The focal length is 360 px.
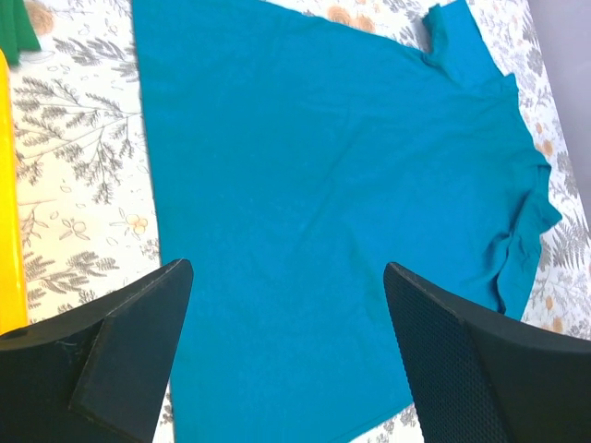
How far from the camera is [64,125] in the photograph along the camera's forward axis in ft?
0.879

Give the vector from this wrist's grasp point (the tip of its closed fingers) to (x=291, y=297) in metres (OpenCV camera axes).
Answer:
(0.004, 0.049, 0.185)

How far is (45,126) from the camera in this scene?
10.31 inches

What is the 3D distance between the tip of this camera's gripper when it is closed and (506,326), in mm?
85

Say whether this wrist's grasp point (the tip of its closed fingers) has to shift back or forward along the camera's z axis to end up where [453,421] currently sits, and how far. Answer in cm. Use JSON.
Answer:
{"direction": "back", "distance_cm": 6.5}

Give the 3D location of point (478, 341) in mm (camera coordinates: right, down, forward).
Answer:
(39, 24, 74)

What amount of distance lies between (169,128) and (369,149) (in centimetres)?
22.2

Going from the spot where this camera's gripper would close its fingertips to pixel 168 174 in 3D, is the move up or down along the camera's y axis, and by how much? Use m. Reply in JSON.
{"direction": "up", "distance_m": 0.059}

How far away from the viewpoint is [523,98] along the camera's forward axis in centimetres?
62.1

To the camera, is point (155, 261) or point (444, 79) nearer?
point (155, 261)

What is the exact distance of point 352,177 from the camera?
395 millimetres

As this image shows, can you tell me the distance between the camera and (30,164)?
0.830 ft

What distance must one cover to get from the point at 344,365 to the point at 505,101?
1.625 ft

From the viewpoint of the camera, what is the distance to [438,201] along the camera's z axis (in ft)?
1.494

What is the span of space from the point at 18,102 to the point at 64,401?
10.64 inches

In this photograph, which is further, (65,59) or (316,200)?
(316,200)

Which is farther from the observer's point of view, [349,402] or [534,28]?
[534,28]

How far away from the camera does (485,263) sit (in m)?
0.476

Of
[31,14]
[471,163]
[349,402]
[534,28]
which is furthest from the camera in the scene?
[534,28]

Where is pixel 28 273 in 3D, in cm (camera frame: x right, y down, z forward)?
(-17.6, 3.3, 24.2)

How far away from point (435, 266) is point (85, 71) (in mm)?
405

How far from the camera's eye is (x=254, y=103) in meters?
0.352

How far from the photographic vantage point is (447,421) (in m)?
0.088

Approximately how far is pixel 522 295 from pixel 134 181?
48.5 centimetres

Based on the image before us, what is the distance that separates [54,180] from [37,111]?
53mm

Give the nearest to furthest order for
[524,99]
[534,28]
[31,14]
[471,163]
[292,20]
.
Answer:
[31,14] < [292,20] < [471,163] < [524,99] < [534,28]

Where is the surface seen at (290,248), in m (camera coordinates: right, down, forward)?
(0.002, 0.023, 0.343)
